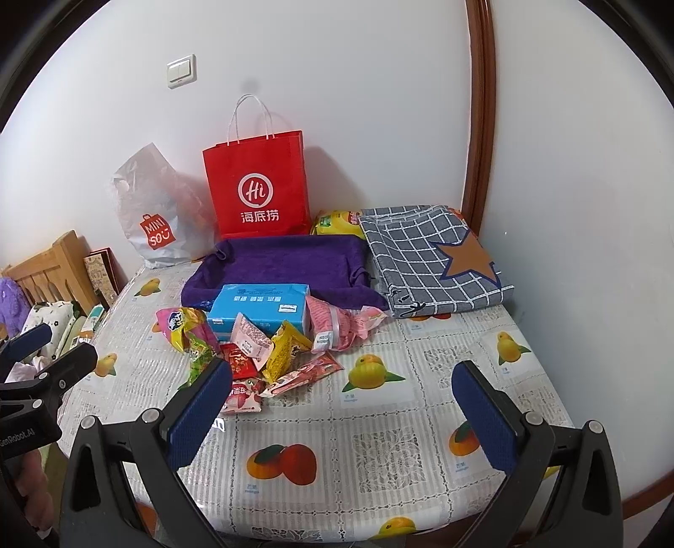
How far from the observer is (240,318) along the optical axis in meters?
0.352

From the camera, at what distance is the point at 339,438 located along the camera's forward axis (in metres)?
0.272

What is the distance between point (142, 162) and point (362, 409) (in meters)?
0.633

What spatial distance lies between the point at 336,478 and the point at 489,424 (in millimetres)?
238

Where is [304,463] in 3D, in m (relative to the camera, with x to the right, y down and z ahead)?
(-0.043, 0.202, 0.245)

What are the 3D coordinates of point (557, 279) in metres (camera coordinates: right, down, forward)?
(0.439, -0.014, 0.395)

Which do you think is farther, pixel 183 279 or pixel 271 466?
pixel 183 279

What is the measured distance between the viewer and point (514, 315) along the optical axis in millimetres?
549

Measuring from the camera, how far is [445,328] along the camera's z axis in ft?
1.332

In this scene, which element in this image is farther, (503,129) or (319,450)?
(503,129)

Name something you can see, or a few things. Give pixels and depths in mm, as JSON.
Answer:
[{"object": "blue tissue pack", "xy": [261, 306], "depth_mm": 373}, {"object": "red paper bag", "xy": [257, 186], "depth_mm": 527}, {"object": "purple cloth tray", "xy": [287, 266], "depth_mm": 554}, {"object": "folded grey checked cloth", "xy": [434, 257], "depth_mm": 533}]

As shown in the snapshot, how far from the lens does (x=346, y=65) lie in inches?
18.19

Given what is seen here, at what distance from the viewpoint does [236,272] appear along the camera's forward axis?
21.34 inches

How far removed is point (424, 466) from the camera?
0.236 meters

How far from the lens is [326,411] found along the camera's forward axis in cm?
30.0

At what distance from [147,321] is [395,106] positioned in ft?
2.499

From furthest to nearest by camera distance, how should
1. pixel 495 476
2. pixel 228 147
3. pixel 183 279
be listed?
1. pixel 183 279
2. pixel 228 147
3. pixel 495 476

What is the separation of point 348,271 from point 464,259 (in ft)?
0.826
